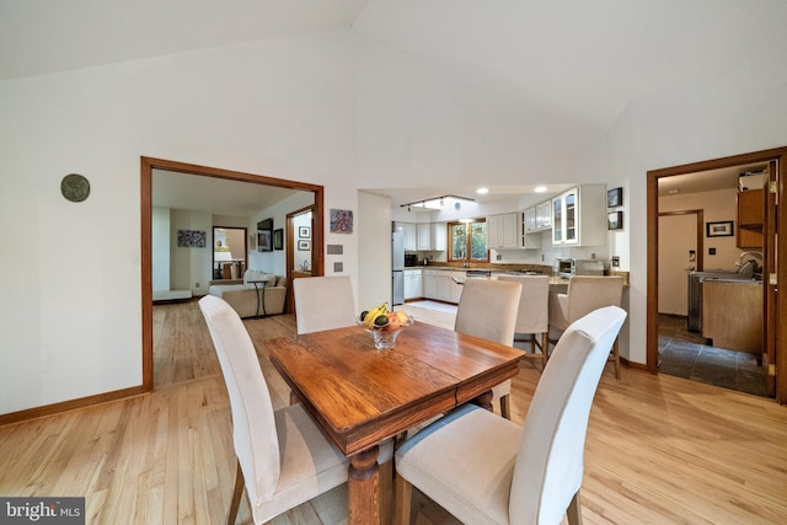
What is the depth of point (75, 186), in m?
2.148
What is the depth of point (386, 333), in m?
1.440
